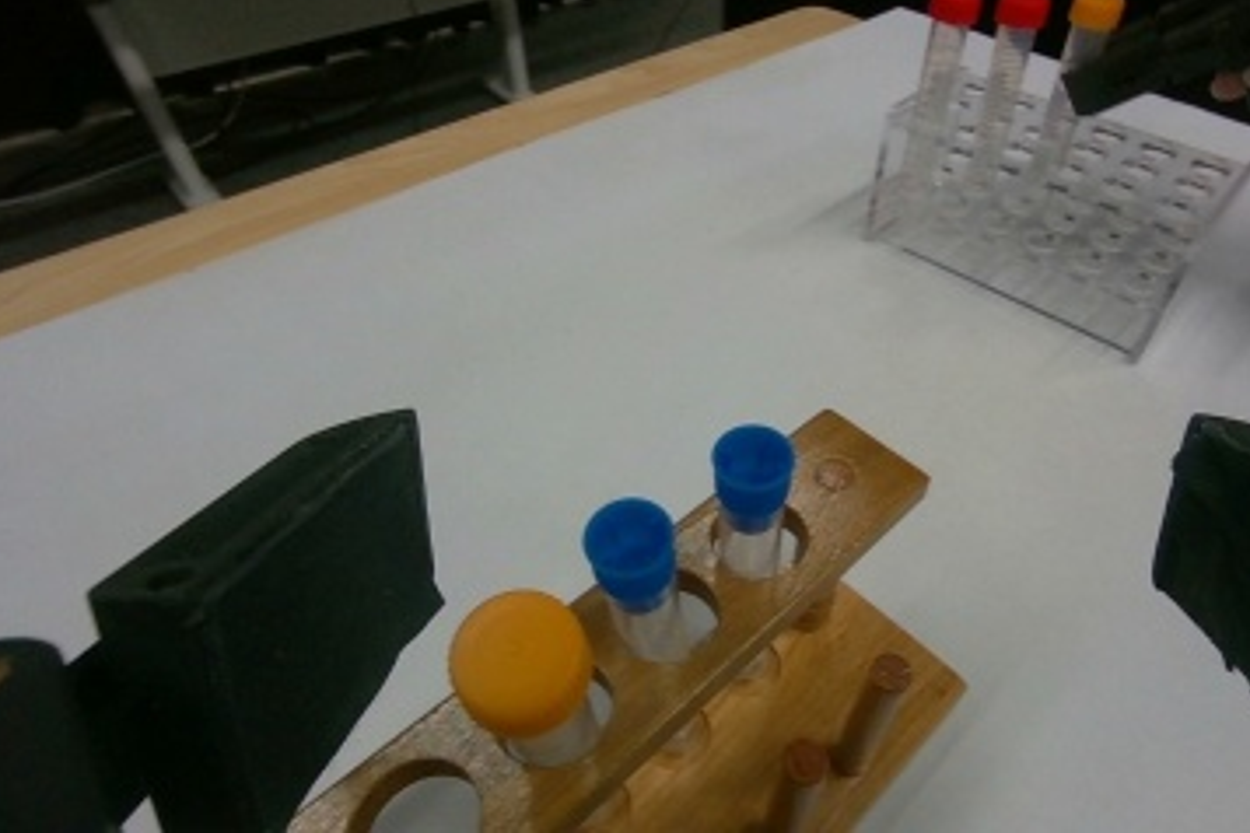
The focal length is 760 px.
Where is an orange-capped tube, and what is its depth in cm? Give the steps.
Pixel: (516, 652)
Edges: (454, 683), (590, 675)
Apparent size = √((590 − 454)² + (683 − 675)²) = 136 px
Physical size ≈ 2.1 cm
Depth = focal length × physical size ÷ apparent size = 760 × 2.1 ÷ 136 = 11.7 cm
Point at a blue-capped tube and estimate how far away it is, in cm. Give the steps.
Pixel: (632, 526)
Edges: (601, 587), (673, 575)
Apparent size = √((673 − 601)² + (587 − 575)²) = 73 px
Physical size ≈ 1.3 cm
Depth = focal length × physical size ÷ apparent size = 760 × 1.3 ÷ 73 = 13.5 cm
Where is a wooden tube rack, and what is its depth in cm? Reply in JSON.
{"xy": [702, 789], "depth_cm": 20.6}
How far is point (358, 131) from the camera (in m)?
1.76
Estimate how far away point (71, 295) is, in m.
0.40
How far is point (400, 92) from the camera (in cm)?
190.4
